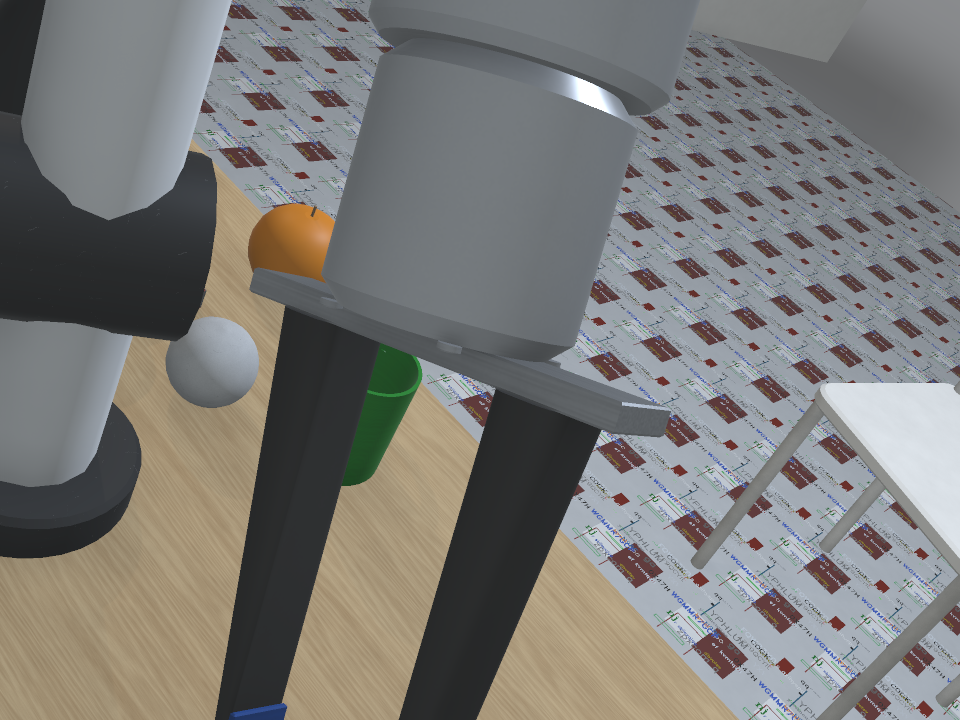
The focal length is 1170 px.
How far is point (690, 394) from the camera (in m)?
2.731
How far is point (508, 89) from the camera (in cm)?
21.6
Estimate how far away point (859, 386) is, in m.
2.072
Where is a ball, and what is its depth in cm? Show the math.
Position in the image: (213, 363)
Endpoints: (179, 394), (247, 332)
Size in the image = sqrt((247 - 179)^2 + (394 - 332)^2) = 92 px
Actual size ≈ 6.5 cm
Depth = focal length * actual size / size in the image = 1170 * 6.5 / 92 = 82.7 cm
